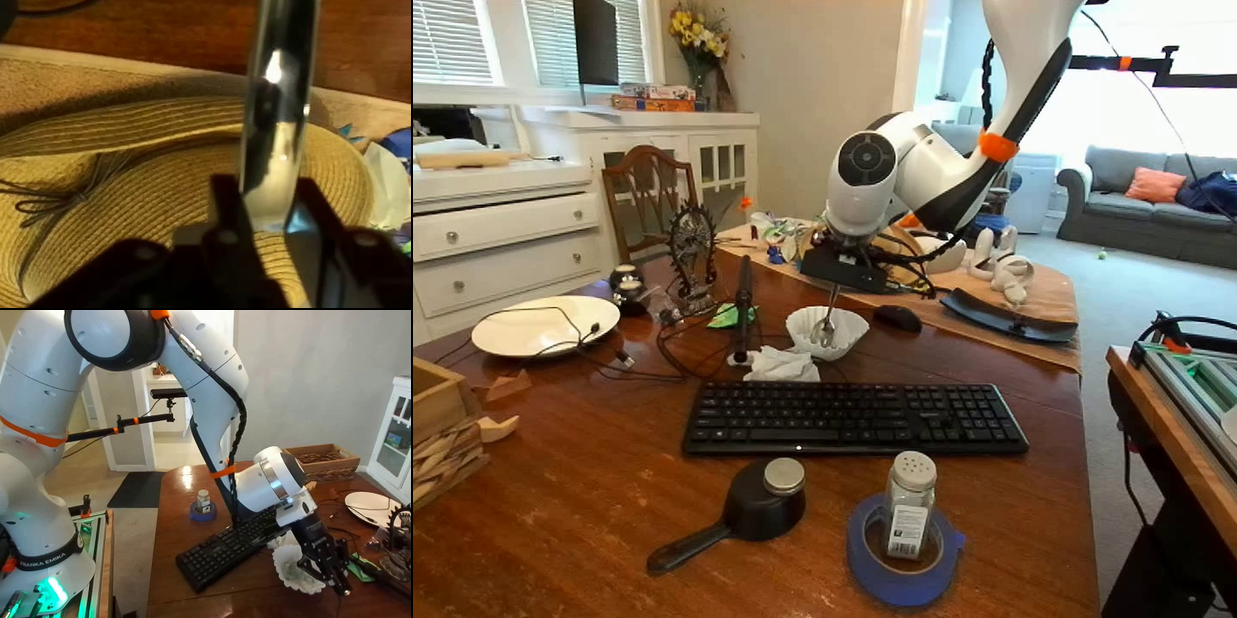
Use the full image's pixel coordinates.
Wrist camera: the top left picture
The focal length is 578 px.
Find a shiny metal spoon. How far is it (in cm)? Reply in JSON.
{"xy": [286, 38], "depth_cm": 14.6}
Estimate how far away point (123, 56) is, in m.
0.300
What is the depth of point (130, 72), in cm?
30.9
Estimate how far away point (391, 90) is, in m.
0.402
